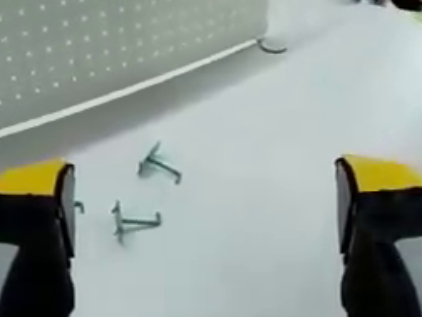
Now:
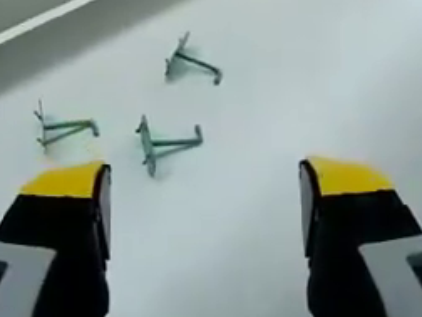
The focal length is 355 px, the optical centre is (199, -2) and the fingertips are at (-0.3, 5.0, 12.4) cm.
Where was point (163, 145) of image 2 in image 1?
[130, 222]
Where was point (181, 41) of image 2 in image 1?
[153, 148]
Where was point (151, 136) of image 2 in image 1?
[122, 215]
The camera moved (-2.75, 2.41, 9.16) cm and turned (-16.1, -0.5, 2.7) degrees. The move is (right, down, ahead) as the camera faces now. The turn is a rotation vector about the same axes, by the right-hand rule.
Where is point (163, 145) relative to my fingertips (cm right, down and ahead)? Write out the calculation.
Same point in image 1: (130, 222)
Lens distortion: too large to triangulate
Depth by eye ≈ 22.5 cm
Right of the camera ≈ -2.5 cm
Down from the camera ≈ 9.9 cm
Offset = (right, down, depth) - fingertips = (-2.5, 9.9, 22.5) - (-0.3, 5.0, 12.4) = (-2.2, 4.9, 10.1) cm
Between the fingers? no
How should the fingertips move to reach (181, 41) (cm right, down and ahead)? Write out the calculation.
Same point in image 1: (153, 148)
Lens distortion: too large to triangulate
Depth by eye ≈ 29.8 cm
Right of the camera = (x - centre x) × depth / focal length = (181 - 199) × 29.8 / 355 = -1.5 cm
Down from the camera = (y - centre y) × depth / focal length = (41 - (-2)) × 29.8 / 355 = 3.6 cm
Offset = (right, down, depth) - fingertips = (-1.5, 3.6, 29.8) - (-0.3, 5.0, 12.4) = (-1.2, -1.4, 17.4) cm
Between the fingers? no
